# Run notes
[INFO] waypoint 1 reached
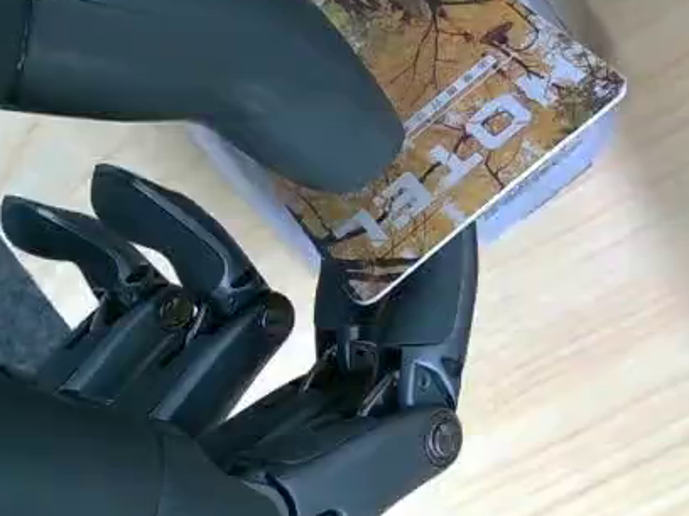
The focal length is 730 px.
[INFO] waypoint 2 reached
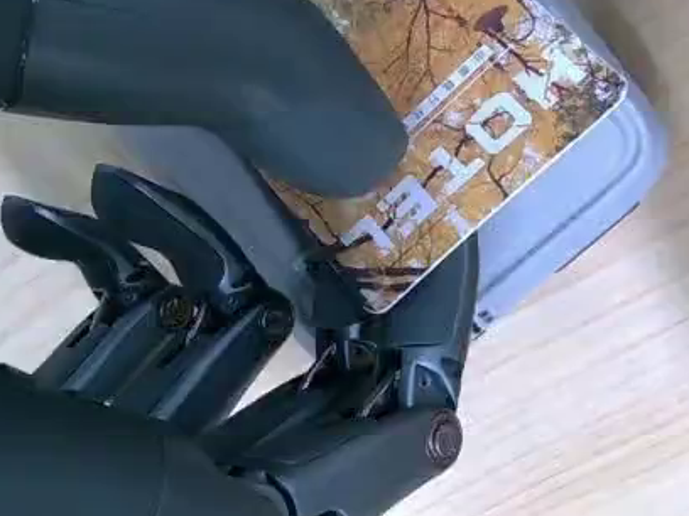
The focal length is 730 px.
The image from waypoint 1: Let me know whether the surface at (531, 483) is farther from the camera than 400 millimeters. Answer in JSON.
{"value": false}
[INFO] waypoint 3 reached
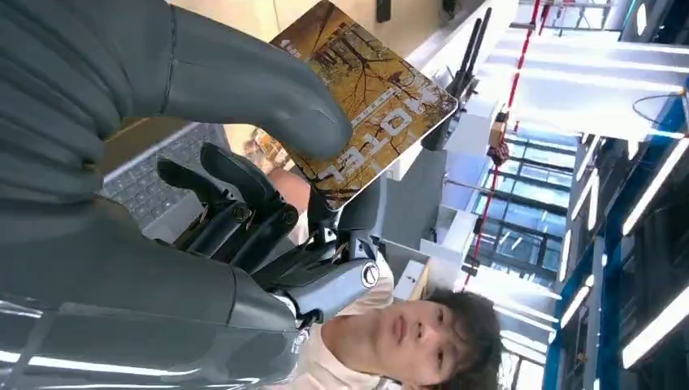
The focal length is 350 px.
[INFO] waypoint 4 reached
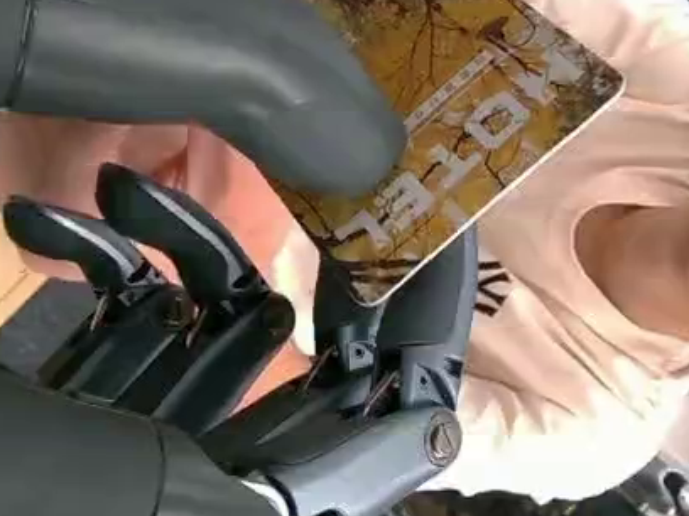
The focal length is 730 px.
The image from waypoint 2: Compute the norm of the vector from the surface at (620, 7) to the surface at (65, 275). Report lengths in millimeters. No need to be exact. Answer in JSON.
{"value_mm": 154}
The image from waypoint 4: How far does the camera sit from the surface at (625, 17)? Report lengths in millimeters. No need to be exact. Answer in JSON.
{"value_mm": 628}
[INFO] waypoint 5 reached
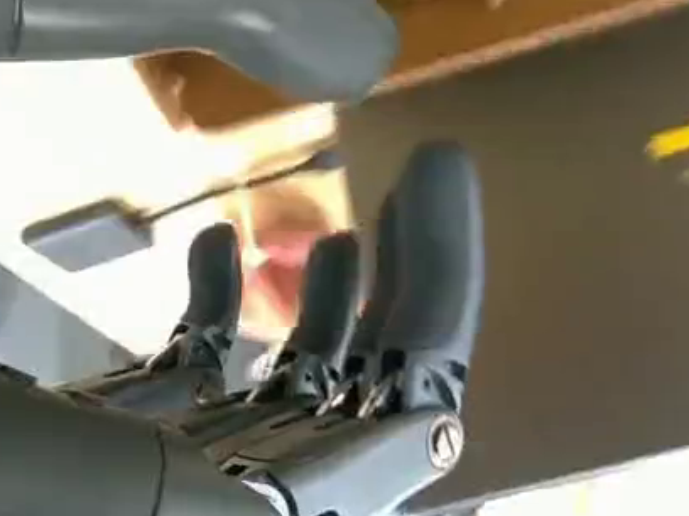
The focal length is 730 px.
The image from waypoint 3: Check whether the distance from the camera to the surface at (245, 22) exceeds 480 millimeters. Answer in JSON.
{"value": true}
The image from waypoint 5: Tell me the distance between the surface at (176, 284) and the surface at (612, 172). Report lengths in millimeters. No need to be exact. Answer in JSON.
{"value_mm": 355}
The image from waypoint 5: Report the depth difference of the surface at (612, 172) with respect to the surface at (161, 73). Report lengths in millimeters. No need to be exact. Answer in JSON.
{"value_mm": 115}
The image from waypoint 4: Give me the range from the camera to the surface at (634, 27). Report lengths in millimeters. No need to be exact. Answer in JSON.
{"value_mm": 628}
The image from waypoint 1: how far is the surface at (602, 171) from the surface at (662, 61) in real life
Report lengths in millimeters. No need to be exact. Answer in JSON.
{"value_mm": 35}
